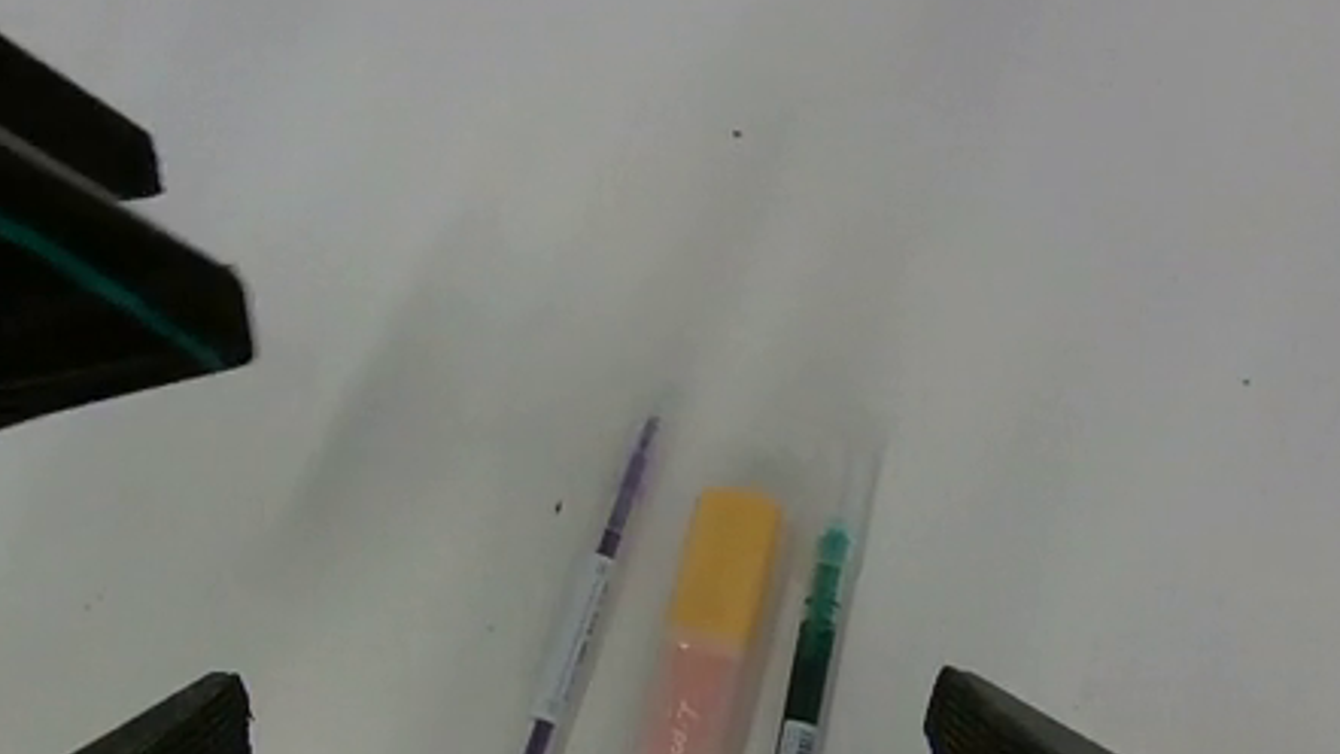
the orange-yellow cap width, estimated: 22 millimeters
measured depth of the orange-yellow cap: 318 millimeters
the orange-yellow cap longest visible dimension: 41 millimeters
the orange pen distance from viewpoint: 308 millimeters
